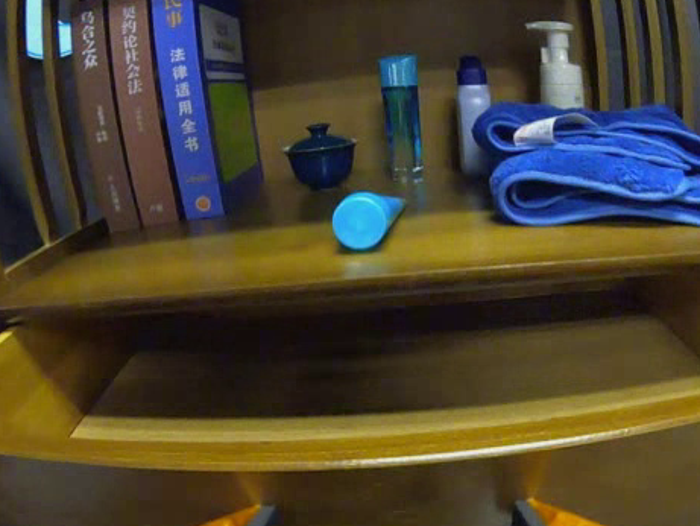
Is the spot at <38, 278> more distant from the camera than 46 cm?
nope
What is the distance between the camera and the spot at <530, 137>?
28.9 cm
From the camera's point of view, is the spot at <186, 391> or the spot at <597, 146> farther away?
the spot at <186, 391>
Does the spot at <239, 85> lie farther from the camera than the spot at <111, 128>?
yep
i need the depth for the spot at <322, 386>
34.5 cm
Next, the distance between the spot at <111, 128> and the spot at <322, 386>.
32.0 cm
